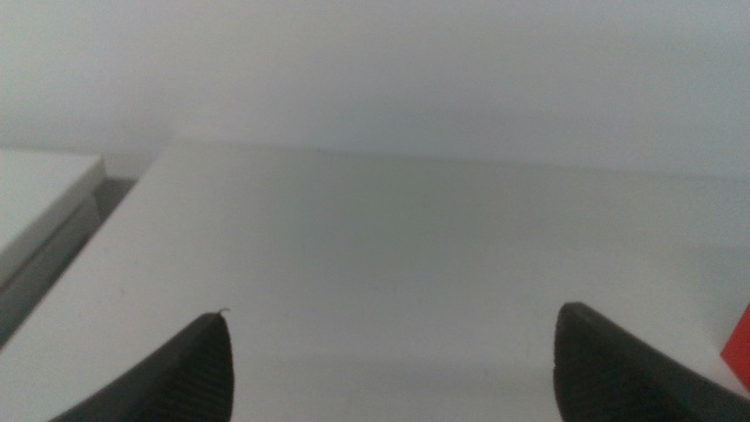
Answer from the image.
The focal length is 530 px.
**Homework: given the wrist camera view, must the robot's hand move up or down to point directly at the red cube?**
down

**Work out how far the red cube is from the camera's viewpoint. Round it. Spell it out.**
thirty-five centimetres

**Which way should the end effector shift to line up with the red cube, left or right?**
right

